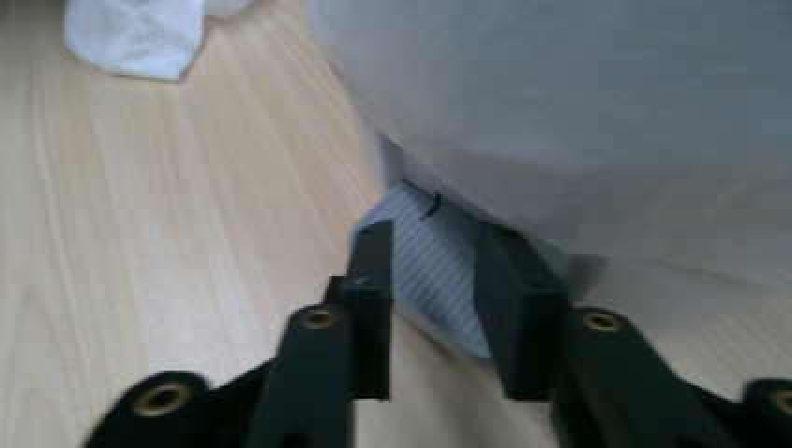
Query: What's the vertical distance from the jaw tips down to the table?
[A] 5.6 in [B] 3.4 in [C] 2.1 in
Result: C
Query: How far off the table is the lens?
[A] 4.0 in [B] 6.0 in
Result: B
